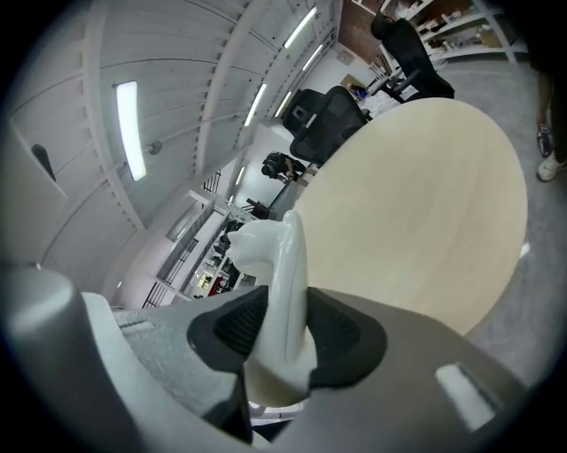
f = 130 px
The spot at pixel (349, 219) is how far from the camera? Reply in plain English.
I'd estimate 34 cm.
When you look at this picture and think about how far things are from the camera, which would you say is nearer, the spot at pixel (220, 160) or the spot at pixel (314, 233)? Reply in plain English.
The spot at pixel (314, 233) is nearer.
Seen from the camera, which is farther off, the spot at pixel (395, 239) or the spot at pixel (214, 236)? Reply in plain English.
The spot at pixel (214, 236) is further away.
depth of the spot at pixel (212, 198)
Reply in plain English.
Roughly 285 cm.
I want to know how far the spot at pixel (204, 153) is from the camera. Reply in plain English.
246 cm.
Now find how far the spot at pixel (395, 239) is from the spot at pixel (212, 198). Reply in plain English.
Somewhere around 335 cm.
